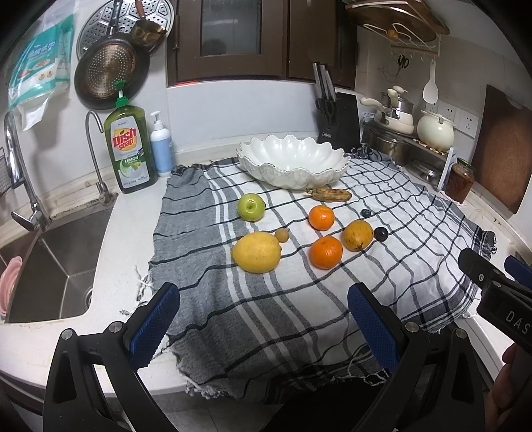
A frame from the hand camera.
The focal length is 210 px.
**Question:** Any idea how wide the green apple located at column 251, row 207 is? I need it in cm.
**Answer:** About 4.8 centimetres, judging by the image.

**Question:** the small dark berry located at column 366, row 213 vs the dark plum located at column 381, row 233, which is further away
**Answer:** The small dark berry is further away.

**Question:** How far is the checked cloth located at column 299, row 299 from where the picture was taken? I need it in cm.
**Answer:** Estimated at 24.2 centimetres.

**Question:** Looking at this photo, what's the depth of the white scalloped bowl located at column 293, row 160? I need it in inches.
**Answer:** Its depth is about 22.7 inches.

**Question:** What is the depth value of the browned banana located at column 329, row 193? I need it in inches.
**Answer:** Somewhere near 16.0 inches.

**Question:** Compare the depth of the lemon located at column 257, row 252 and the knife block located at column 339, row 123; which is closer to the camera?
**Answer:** The lemon is closer.

